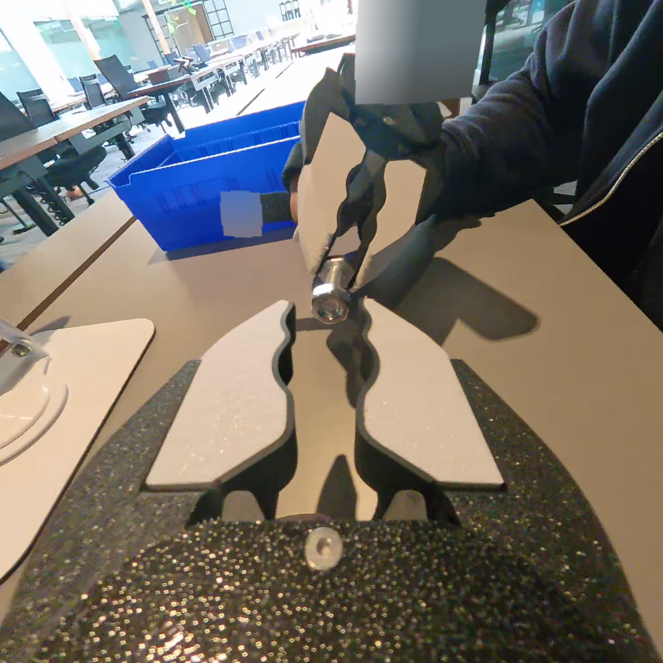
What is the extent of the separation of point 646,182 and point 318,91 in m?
0.255

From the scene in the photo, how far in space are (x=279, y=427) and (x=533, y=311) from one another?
0.241 m

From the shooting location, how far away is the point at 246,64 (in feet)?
16.108

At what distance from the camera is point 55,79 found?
15.721 ft

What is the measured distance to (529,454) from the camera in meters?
0.067

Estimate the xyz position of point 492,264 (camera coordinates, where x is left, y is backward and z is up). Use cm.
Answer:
(-14.6, -29.4, 6.1)

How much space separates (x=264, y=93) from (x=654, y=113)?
152.1cm

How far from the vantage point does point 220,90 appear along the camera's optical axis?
4.601 meters

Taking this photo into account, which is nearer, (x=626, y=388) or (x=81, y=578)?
(x=81, y=578)

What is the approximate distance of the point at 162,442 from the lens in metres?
0.069

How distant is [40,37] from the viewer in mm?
4684

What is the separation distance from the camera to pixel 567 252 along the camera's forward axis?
0.285m

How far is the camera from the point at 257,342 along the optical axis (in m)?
0.099

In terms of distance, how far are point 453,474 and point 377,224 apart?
13.9 cm

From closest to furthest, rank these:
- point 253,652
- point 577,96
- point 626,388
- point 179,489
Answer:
point 253,652, point 179,489, point 626,388, point 577,96

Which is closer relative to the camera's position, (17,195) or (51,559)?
(51,559)

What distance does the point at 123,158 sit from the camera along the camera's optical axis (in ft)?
12.899

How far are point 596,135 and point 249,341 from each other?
0.360m

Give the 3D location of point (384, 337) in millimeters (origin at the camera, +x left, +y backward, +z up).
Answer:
(-17, -102, -2)

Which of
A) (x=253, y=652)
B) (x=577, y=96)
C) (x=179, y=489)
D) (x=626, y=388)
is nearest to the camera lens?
(x=253, y=652)

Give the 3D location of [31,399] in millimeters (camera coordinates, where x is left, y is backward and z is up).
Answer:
(246, -260, -55)

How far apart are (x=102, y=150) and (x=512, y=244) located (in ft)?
10.114

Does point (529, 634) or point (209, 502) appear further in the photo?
point (209, 502)
